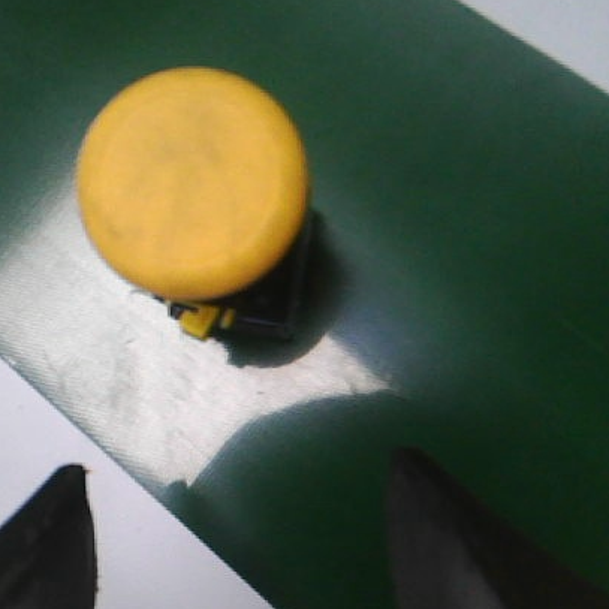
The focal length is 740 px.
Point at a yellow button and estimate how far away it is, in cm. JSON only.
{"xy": [192, 165], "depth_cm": 11.6}
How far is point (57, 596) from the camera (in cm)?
9.2
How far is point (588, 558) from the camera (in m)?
0.168
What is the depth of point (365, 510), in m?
0.177
